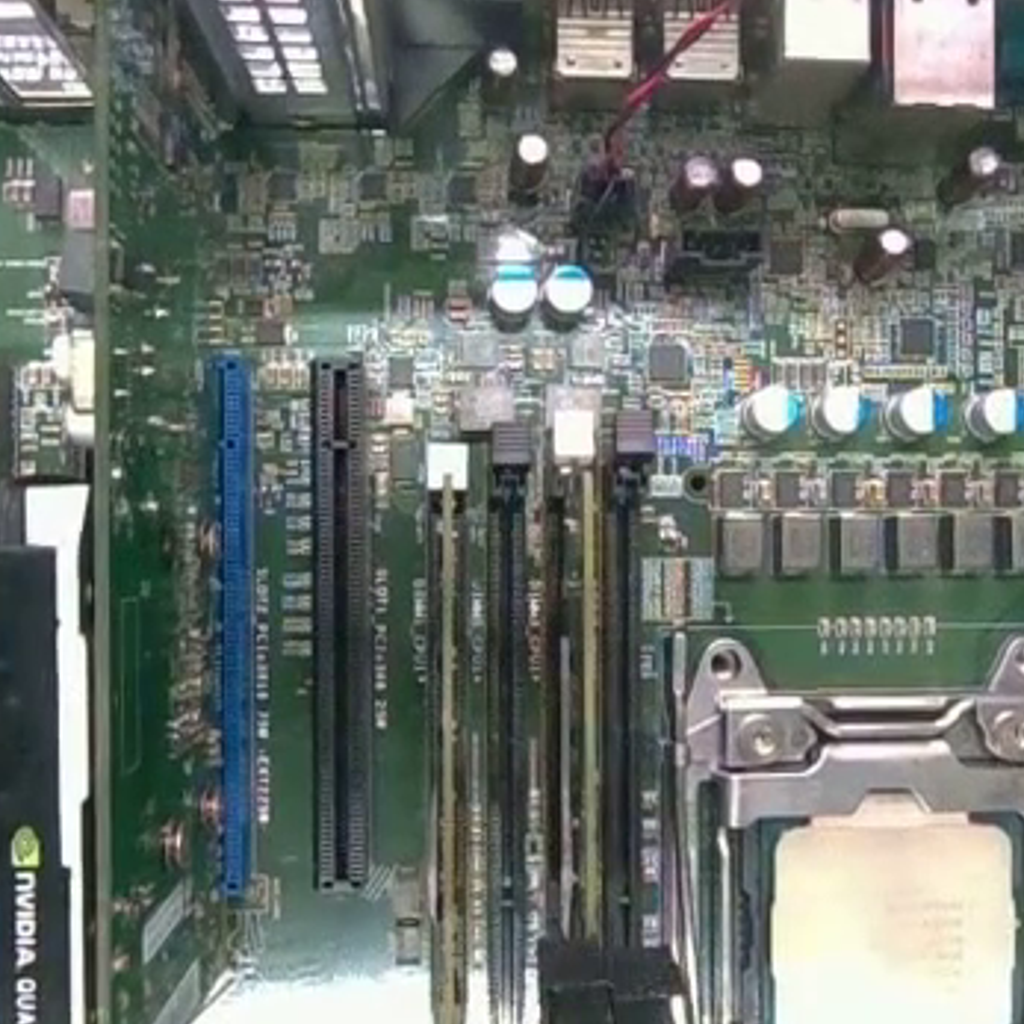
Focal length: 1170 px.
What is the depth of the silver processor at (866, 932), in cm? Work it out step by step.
Real size ≈ 4.4 cm
Edge pixels: (772, 926), (1016, 943)
Size in the image = √((1016 - 772)² + (943 - 926)²) = 245 px
Depth = focal length · real size / size in the image = 1170 · 4.4 / 245 = 21.0 cm
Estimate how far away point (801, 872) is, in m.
0.203
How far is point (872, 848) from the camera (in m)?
0.204
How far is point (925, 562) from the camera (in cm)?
20.6
